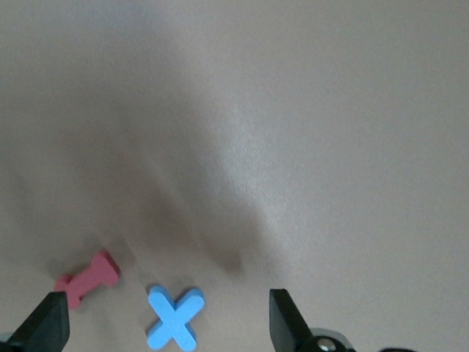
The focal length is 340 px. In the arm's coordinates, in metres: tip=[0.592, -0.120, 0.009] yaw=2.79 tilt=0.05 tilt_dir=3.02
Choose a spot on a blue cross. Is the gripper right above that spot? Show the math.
Blue cross: pixel (172, 317)
Where the gripper would land: (169, 283)
Gap right in the image ~ 0.002 m
Gap up in the image ~ -0.015 m
Image right, in the arm's axes = (cos(yaw), sin(yaw)) = (cos(2.79), sin(2.79)) = (-0.939, 0.344)
Image up, in the arm's axes = (-sin(yaw), cos(yaw)) = (-0.344, -0.939)
Move = gap right * image right + gap up * image up = 0.002 * (-0.939, 0.344) + (-0.015) * (-0.344, -0.939) = (0.003, 0.015) m
Goal = tip + move = (0.592, -0.120) + (0.003, 0.015) = (0.595, -0.105) m
Length of the move = sqrt(0.003**2 + 0.015**2) = 0.015 m
Lined up (within 0.02 m)? 0.015 < 0.02, so yes
